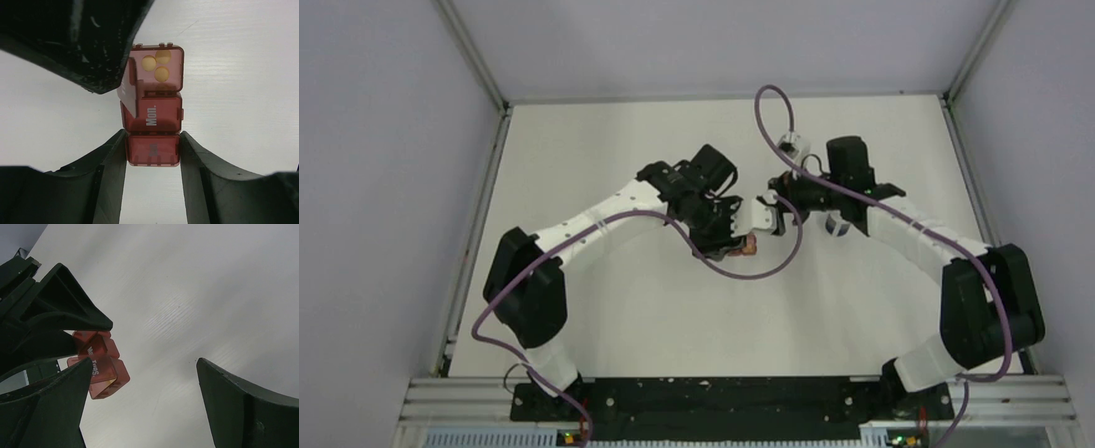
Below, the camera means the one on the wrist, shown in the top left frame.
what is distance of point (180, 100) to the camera 11.3 centimeters
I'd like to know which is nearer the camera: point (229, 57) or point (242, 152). point (229, 57)
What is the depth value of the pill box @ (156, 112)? 11.7 centimeters
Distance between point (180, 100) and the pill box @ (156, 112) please 1.7 centimeters
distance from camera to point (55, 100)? 26.0 centimeters
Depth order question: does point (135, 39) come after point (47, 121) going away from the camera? no
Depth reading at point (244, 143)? 26.8 centimeters
